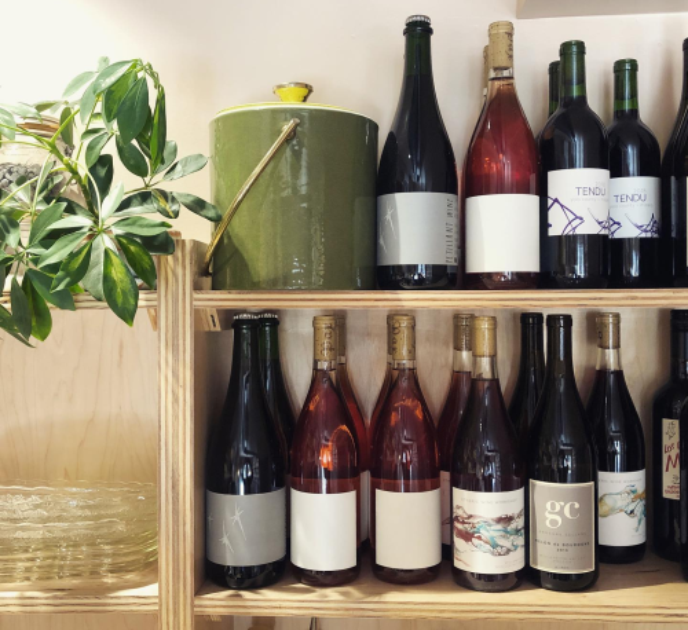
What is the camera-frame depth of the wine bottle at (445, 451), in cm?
97.9
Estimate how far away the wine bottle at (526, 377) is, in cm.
97.2
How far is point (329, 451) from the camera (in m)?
0.837
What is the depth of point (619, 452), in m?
0.902
